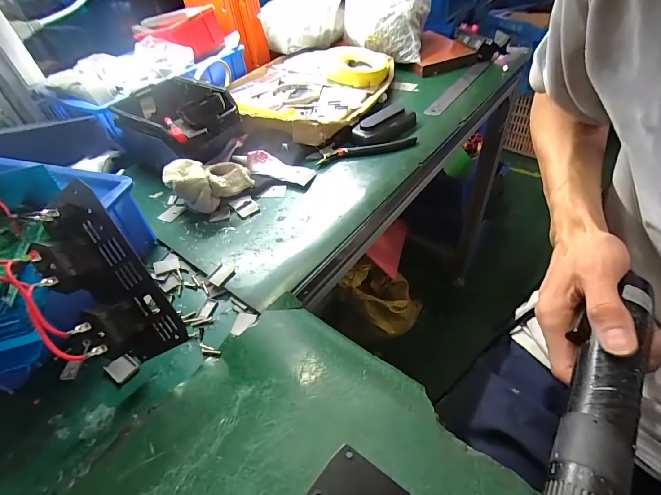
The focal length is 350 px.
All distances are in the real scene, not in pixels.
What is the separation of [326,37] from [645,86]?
624 millimetres

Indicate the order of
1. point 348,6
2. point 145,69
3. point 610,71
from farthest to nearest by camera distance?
point 348,6 > point 145,69 > point 610,71

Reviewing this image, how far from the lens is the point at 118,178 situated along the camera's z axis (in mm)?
336

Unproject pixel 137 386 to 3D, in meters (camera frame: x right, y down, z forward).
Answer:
(-0.152, 0.110, 0.273)

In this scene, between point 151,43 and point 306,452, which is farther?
point 151,43

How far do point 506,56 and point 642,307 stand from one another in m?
0.568

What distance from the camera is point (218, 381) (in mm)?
270

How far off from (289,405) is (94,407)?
15.1 cm

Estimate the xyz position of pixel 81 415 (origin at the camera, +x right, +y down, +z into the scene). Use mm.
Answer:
(-187, 126, 260)

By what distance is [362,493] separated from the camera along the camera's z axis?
0.192m

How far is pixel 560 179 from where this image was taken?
323mm

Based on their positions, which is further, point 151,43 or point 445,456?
point 151,43

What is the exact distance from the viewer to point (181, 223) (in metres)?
0.403

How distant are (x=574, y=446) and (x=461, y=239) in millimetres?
1024

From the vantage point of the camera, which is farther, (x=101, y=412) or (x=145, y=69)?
(x=145, y=69)

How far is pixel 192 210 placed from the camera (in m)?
0.411

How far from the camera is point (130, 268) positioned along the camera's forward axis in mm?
258

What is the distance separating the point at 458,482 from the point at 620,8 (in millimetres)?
311

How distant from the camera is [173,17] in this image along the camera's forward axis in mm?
533

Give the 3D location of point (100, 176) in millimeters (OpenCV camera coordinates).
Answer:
(-225, -69, 338)

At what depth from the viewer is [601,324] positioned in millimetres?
221

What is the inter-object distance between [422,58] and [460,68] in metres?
0.075

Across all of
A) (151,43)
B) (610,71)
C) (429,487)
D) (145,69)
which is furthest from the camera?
(151,43)
